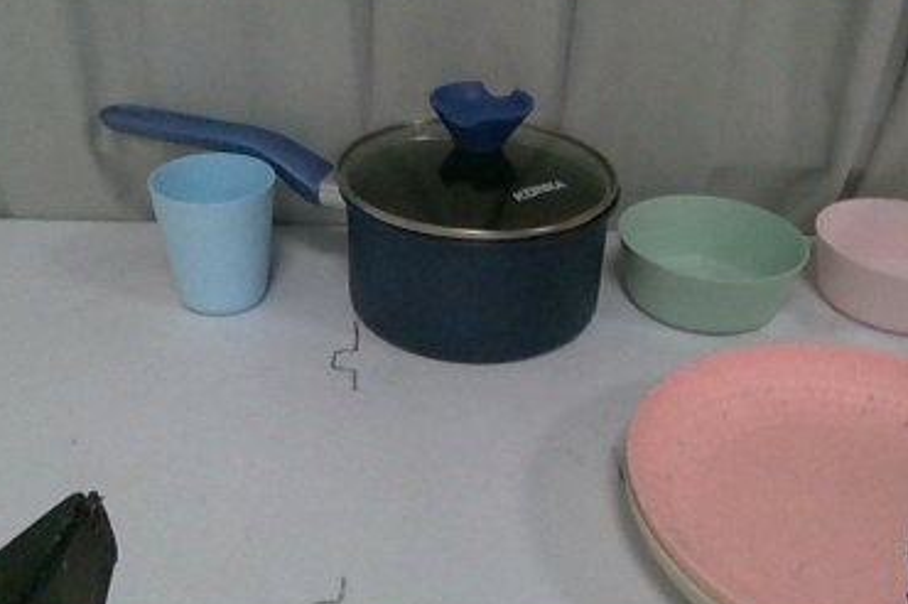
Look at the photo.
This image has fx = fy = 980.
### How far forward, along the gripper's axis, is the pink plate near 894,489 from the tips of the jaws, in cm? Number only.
28.5

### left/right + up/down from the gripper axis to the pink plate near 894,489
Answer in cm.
23.0 to the right, 24.8 down

